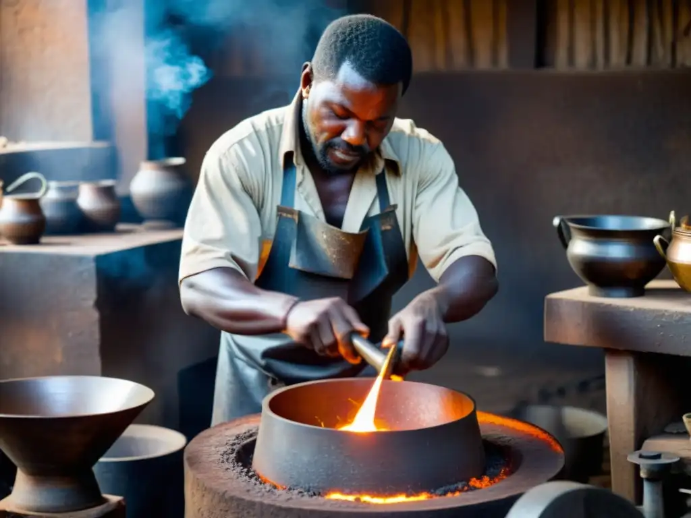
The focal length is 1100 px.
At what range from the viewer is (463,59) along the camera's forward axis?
7.06 meters

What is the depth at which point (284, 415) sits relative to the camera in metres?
2.97

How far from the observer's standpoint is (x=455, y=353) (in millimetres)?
7410

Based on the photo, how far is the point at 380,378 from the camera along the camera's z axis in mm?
2896

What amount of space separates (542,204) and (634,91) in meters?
0.94

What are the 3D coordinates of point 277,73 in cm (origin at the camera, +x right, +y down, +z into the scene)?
(-45, -123, 729)

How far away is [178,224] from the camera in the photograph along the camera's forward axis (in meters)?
6.40

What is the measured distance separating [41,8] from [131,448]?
9.52 feet

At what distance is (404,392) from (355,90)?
0.88 metres

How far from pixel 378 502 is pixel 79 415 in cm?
115

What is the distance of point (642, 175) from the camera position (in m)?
6.80

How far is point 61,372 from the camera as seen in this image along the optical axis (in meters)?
5.41

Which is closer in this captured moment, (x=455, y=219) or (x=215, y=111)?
(x=455, y=219)

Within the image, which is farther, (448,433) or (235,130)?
(235,130)

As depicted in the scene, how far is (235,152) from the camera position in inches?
137

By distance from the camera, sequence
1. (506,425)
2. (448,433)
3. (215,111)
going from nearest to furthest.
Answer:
(448,433), (506,425), (215,111)

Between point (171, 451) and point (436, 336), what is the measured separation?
6.74 feet

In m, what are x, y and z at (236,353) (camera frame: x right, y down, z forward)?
(-0.38, 0.33, 3.81)

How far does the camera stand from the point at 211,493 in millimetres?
2688

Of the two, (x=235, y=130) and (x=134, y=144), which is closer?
(x=235, y=130)

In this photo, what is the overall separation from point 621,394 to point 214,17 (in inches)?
165

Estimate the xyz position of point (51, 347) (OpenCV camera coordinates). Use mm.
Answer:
(-1456, 440, 5453)

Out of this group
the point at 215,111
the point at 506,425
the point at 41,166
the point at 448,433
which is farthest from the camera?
the point at 215,111
